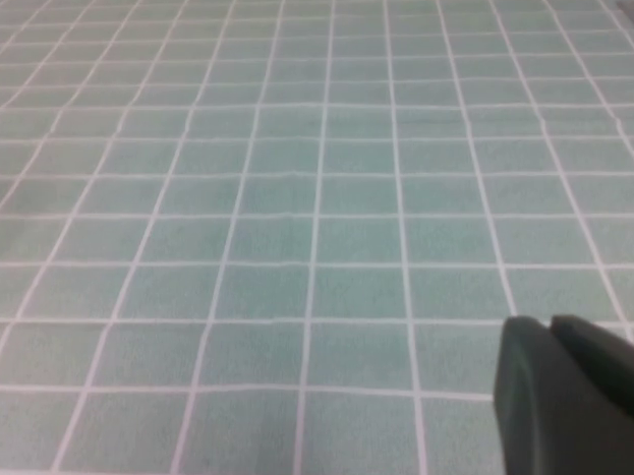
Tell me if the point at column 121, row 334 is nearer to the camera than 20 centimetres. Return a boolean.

false

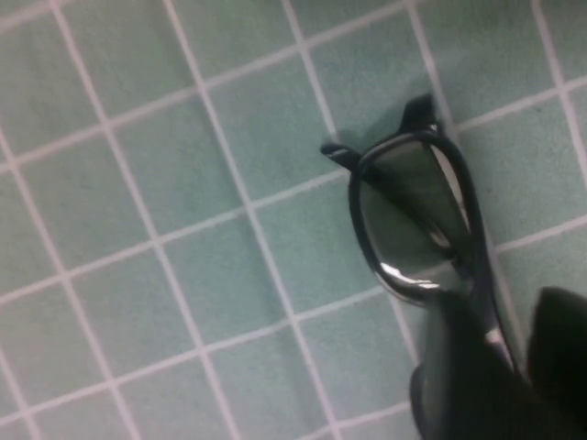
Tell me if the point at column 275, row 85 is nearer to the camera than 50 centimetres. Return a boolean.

true

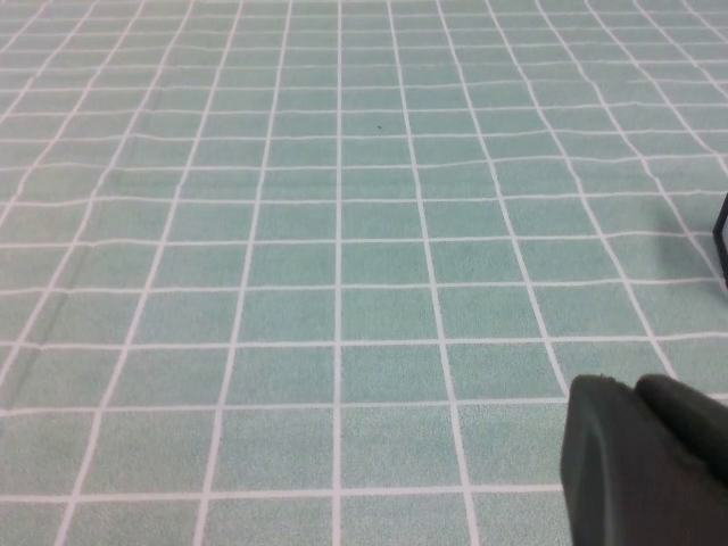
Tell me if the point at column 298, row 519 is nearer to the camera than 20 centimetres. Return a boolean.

false

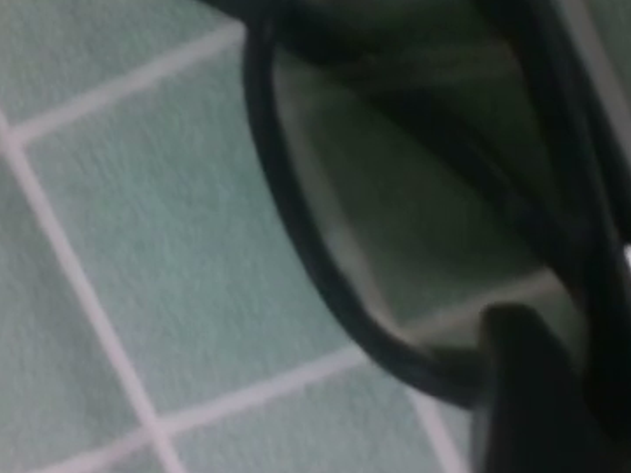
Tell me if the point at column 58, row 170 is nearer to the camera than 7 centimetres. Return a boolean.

false

